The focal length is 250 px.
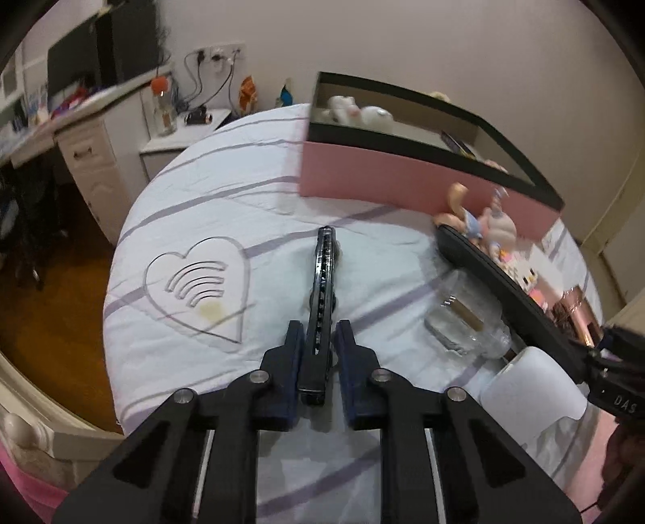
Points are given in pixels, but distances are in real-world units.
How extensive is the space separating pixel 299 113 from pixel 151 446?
1.179 ft

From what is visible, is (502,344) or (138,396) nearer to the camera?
(138,396)

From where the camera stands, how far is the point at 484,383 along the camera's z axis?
10.6 cm

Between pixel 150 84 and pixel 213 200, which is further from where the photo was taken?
pixel 150 84

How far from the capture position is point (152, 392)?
88 mm

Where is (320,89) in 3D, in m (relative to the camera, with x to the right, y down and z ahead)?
(0.006, -0.251, 0.291)

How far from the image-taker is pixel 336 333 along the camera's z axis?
0.11 meters

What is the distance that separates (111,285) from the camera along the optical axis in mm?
118

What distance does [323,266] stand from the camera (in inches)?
5.17

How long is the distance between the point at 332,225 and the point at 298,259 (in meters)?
0.04

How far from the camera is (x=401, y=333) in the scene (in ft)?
0.40

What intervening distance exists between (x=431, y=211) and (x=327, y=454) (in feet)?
0.61

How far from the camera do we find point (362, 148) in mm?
151

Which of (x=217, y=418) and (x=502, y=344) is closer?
(x=217, y=418)

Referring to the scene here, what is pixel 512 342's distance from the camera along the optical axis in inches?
4.41

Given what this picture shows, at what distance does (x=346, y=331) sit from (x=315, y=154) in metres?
0.12

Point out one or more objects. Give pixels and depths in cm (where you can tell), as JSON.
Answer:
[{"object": "clear glass bottle", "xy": [464, 323]}, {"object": "white roll", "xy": [532, 395]}, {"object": "desk", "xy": [81, 133]}, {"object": "long black hair clip", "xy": [323, 282], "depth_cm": 12.5}]

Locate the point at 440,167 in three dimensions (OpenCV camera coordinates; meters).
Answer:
(0.090, -0.071, 0.155)
